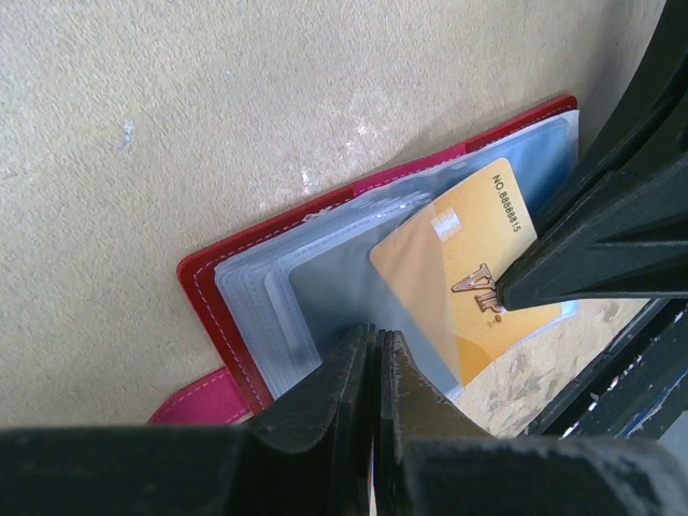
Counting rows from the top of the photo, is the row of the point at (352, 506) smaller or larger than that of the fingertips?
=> larger
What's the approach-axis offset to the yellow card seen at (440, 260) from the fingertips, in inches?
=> 1.0 in
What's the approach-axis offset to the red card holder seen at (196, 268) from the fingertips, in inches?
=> 0.2 in
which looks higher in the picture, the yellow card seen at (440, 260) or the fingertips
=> the yellow card seen at (440, 260)
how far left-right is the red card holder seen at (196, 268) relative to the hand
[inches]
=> 2.0 in to the left
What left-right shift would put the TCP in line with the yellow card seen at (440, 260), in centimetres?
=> 2.1 cm to the right
